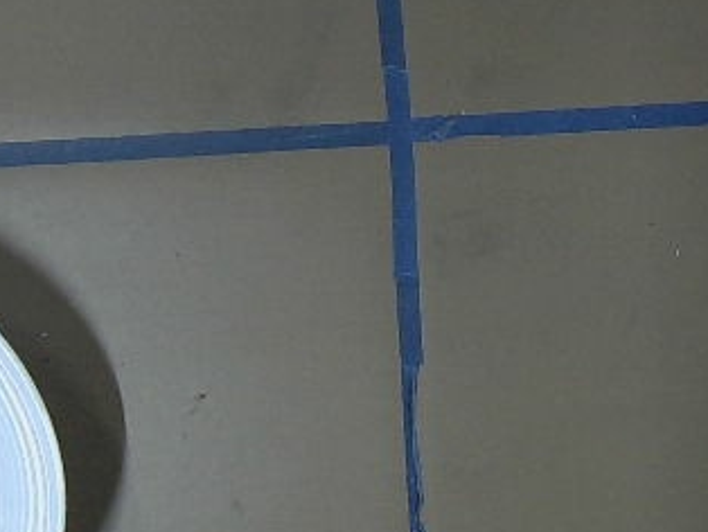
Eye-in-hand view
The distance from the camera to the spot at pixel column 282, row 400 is 46 centimeters.
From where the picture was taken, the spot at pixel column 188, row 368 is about 46 centimeters away.
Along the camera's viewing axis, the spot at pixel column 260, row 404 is 46 centimeters out.
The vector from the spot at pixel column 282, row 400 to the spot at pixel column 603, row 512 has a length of 15 centimeters.
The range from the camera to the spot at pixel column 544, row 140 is 44 centimeters.
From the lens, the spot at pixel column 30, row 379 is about 47 centimeters away.
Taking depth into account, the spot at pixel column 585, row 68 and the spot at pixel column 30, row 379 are 27 centimeters apart.
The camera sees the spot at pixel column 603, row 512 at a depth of 46 centimeters.
